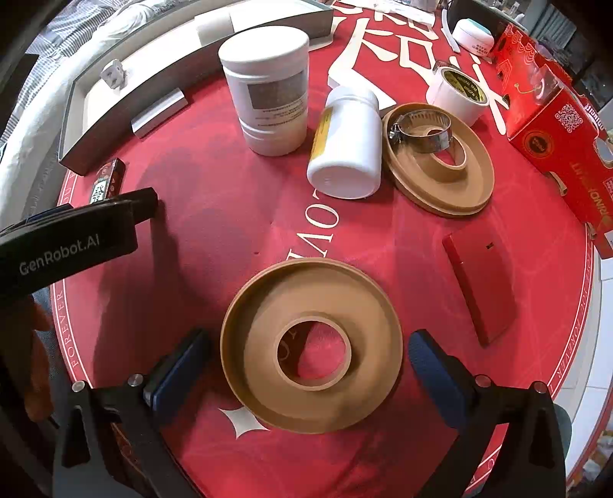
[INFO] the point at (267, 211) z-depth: 12cm
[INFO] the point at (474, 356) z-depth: 11cm
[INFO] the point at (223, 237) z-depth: 12cm
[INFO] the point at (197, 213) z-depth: 12cm
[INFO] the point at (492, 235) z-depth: 11cm
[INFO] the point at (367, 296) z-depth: 11cm
